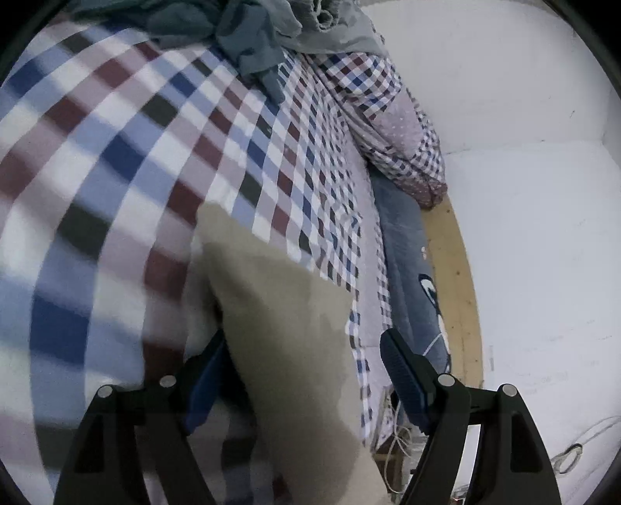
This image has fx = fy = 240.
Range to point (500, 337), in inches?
32.7
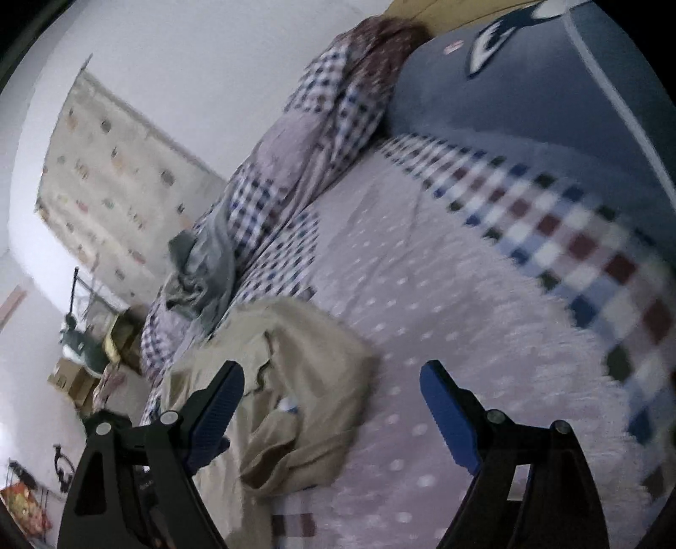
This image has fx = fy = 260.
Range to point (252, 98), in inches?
35.2
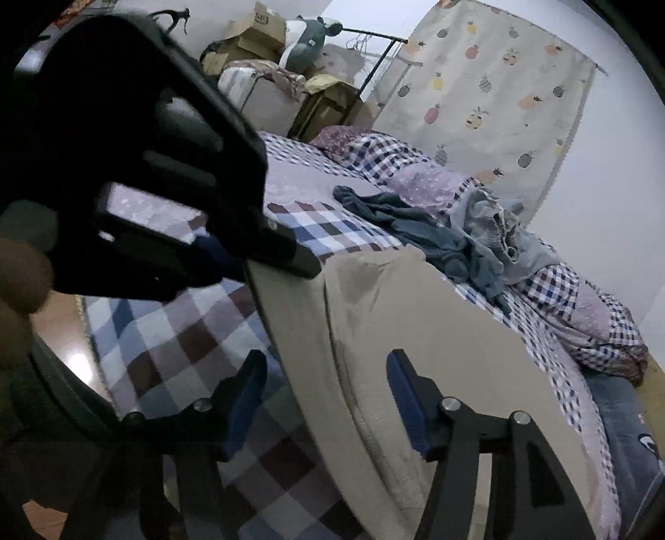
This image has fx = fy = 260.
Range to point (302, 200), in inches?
12.8
